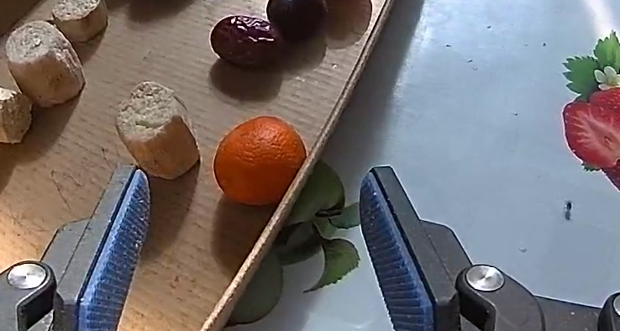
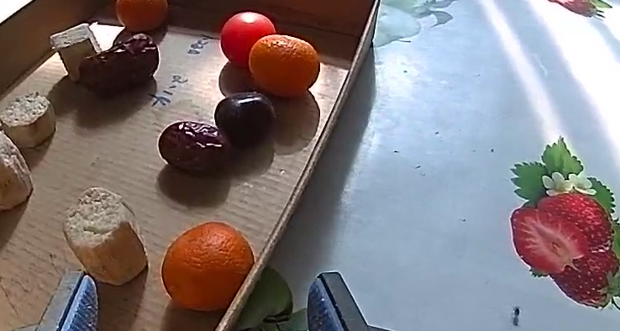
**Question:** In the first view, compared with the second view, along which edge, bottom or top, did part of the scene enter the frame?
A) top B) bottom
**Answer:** B) bottom

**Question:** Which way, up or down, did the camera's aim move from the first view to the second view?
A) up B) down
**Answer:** A) up

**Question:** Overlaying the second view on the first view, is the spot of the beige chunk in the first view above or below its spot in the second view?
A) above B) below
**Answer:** A) above

